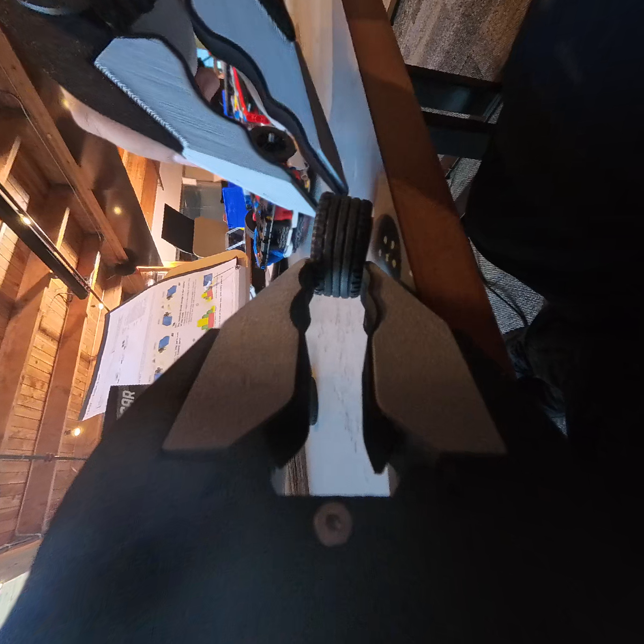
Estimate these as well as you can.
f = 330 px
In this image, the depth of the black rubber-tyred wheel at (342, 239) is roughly 12.3 cm.
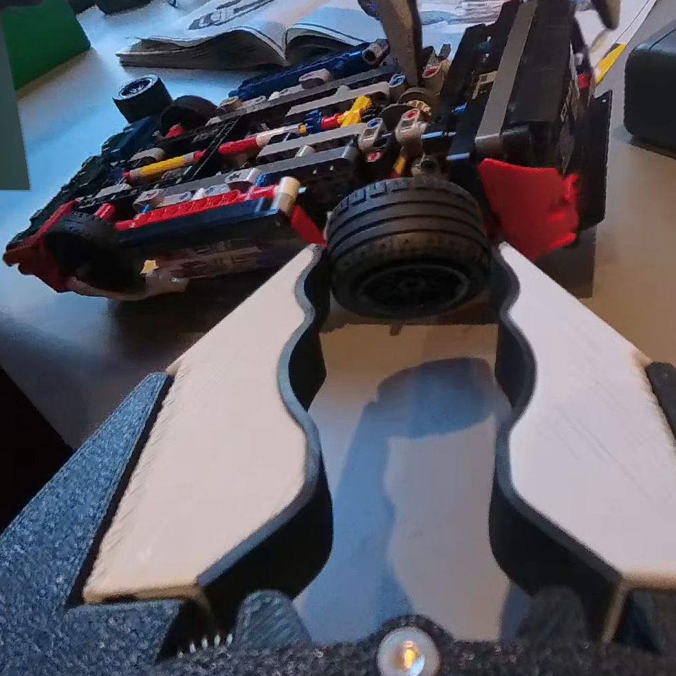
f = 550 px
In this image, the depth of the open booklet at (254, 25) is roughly 46.5 cm.
